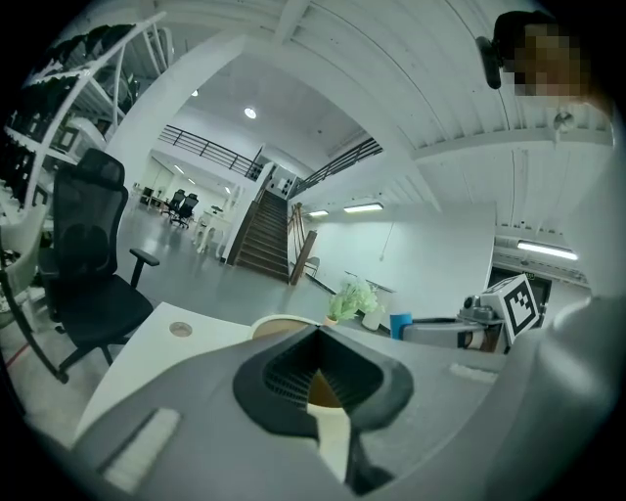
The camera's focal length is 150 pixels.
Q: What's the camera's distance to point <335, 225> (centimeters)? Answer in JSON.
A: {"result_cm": 435}
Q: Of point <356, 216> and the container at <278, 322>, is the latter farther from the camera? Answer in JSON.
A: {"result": false}
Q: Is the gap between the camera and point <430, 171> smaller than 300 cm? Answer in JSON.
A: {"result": true}
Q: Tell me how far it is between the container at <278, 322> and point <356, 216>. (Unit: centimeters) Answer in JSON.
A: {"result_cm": 393}
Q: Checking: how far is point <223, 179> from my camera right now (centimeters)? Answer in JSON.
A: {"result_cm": 434}
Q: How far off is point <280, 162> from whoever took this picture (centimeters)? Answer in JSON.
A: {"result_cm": 551}
